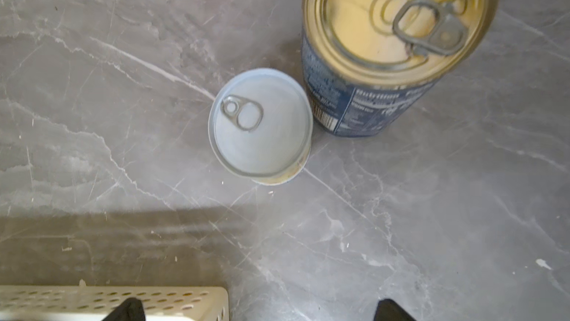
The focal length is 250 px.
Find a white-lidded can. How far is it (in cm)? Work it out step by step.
Location: (260, 121)
Opposite edges: (212, 108), (310, 141)
Size in the image = √((310 − 212)² + (141 − 108)²) = 103 px
Real size ≈ 7.6 cm
Depth = focal length × real size / size in the image = 250 × 7.6 / 103 = 18.4 cm
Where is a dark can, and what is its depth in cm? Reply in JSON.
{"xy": [399, 9], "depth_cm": 12.2}
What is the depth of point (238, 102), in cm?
18.4
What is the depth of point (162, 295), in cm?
21.1
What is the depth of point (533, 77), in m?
0.20
